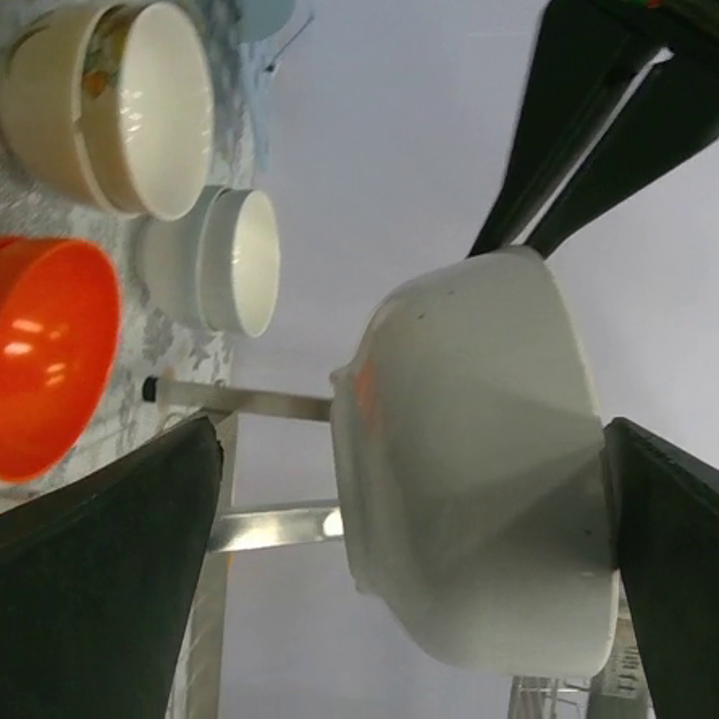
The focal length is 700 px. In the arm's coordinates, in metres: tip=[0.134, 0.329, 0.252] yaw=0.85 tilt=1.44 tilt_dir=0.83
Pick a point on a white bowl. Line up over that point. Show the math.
White bowl: at (466, 424)
Where the gripper would land: (362, 420)
Error right in the picture ≈ -0.007 m, ignoring height (the point only appears right of the landing spot because of the viewpoint)
Error up in the picture ≈ 0.014 m
Picture right, in the arm's axes = (cos(yaw), sin(yaw)) = (cos(0.85), sin(0.85)) = (0.660, 0.751)
Picture up, in the arm's axes = (-sin(yaw), cos(yaw)) = (-0.751, 0.660)
Move = error right * picture right + error up * picture up = -0.007 * (0.660, 0.751) + 0.014 * (-0.751, 0.660) = (-0.015, 0.004) m
Goal = tip + move = (0.134, 0.329) + (-0.015, 0.004) = (0.119, 0.333) m
Length of the move = sqrt((-0.015)^2 + 0.004^2) = 0.016 m
Lined up already (within 0.02 m)? 0.016 < 0.02, so yes
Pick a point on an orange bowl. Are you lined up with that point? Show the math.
Orange bowl: at (23, 354)
Where the gripper would land: (362, 420)
Error right in the picture ≈ 0.096 m, ignoring height (the point only appears left of the landing spot because of the viewpoint)
Error up in the picture ≈ -0.130 m, ignoring height (the point only appears above the landing spot because of the viewpoint)
Picture right, in the arm's axes = (cos(yaw), sin(yaw)) = (cos(0.85), sin(0.85)) = (0.660, 0.751)
Picture up, in the arm's axes = (-sin(yaw), cos(yaw)) = (-0.751, 0.660)
Move = error right * picture right + error up * picture up = 0.096 * (0.660, 0.751) + (-0.130) * (-0.751, 0.660) = (0.161, -0.014) m
Goal = tip + move = (0.134, 0.329) + (0.161, -0.014) = (0.295, 0.315) m
Length of the move = sqrt(0.161^2 + (-0.014)^2) = 0.162 m
Lined up (within 0.02 m)? 0.162 >= 0.02, so no
